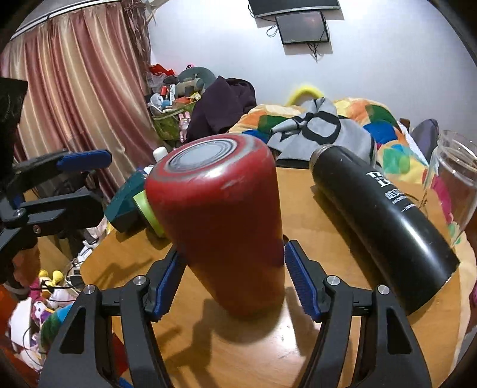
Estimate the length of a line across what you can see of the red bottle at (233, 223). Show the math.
Physical span ≈ 5.0 cm
Endpoints: (177, 246), (279, 205)
Span in the image = √((279 - 177)² + (246 - 205)²) = 110 px
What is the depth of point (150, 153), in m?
1.816
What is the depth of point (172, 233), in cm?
7.3
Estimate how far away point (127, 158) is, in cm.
158.3
